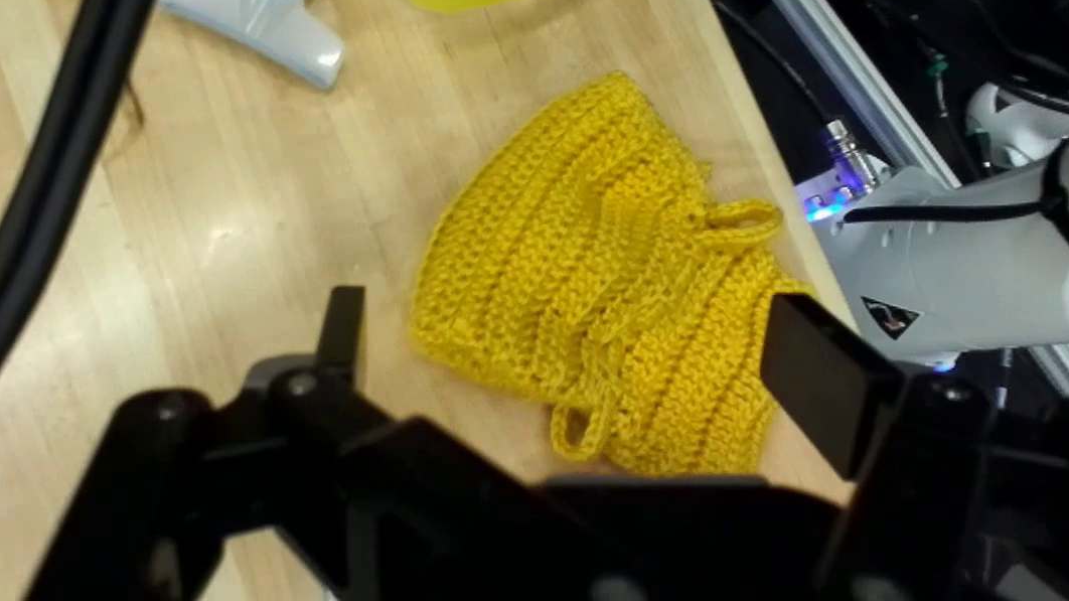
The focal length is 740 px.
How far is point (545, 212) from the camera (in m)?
0.340
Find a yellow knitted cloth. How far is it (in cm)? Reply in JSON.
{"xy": [601, 277], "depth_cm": 33.7}
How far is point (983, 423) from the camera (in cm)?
10.8
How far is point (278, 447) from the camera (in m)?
0.110
